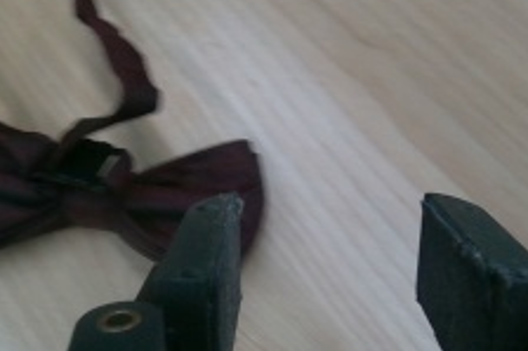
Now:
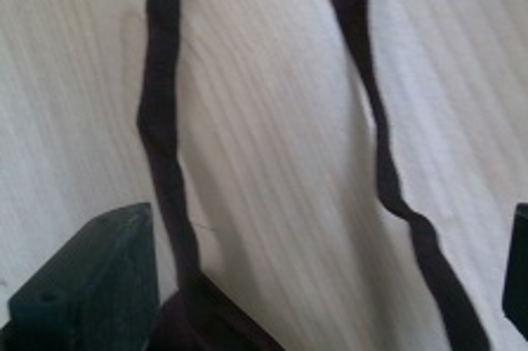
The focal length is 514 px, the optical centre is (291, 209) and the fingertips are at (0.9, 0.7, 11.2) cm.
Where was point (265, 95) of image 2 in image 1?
[27, 19]
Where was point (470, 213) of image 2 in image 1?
[173, 46]
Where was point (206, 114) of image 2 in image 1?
out of view
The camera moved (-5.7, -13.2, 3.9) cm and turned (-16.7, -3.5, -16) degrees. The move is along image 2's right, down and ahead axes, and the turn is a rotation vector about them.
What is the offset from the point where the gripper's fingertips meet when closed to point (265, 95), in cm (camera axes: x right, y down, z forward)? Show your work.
In image 1: (27, 19)
Lens distortion: small
Corrected for the turn = (27, 19) rotated by (16.7, 3.5, 16) degrees = (114, -246)
Disparity in y = -246 - 95 = -341 px
Pixels from centre = -246 - 209 = -455 px
Depth = (focal length · move down - pixels from centre · move ahead) / disparity = (514 · (-13.2) - (-455) · 3.9) / (-341) = (-6784.8 - (-1774.5)) / (-341) = -5010.3 / (-341) = 14.7 cm
Right of the camera = (x - centre x) · depth / focal length = (265 - 291) · 14.7 / 514 = -0.7 cm
Down from the camera = (y - centre y) · depth / focal length = (95 - 209) · 14.7 / 514 = -3.3 cm
From the fingertips = (right, down, depth) - fingertips = (-0.7, -3.3, 14.7) - (0.9, 0.7, 11.2) = (-1.6, -4.0, 3.5) cm
Would the fingertips close on that exact spot? no
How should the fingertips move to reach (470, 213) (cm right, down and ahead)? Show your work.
In image 1: (173, 46)
Lens distortion: small
Corrected for the turn = (173, 46) rotated by (16.7, 3.5, 16) degrees = (269, -165)
Disparity in y = -165 - 213 = -378 px
Pixels from centre = -165 - 209 = -374 px
Depth = (focal length · move down - pixels from centre · move ahead) / disparity = (514 · (-13.2) - (-374) · 3.9) / (-378) = (-6784.8 - (-1458.6)) / (-378) = -5326.2 / (-378) = 14.1 cm
Right of the camera = (x - centre x) · depth / focal length = (470 - 291) · 14.1 / 514 = 4.9 cm
Down from the camera = (y - centre y) · depth / focal length = (213 - 209) · 14.1 / 514 = 0.1 cm
From the fingertips = (right, down, depth) - fingertips = (4.9, 0.1, 14.1) - (0.9, 0.7, 11.2) = (4.0, -0.6, 2.9) cm
Would the fingertips close on that exact spot? no
